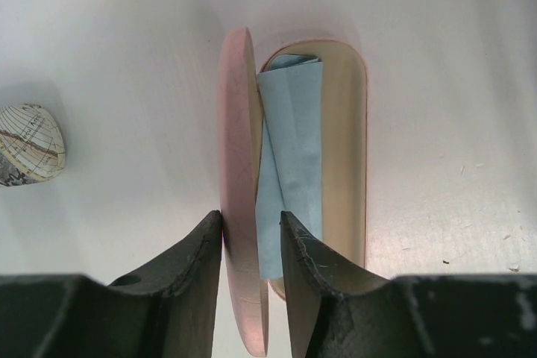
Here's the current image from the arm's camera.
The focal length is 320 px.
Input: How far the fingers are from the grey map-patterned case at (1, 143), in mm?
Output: around 204 mm
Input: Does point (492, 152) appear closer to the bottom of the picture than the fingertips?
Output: no
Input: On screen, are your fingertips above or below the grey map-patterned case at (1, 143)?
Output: below
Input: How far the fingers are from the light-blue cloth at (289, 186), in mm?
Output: around 46 mm
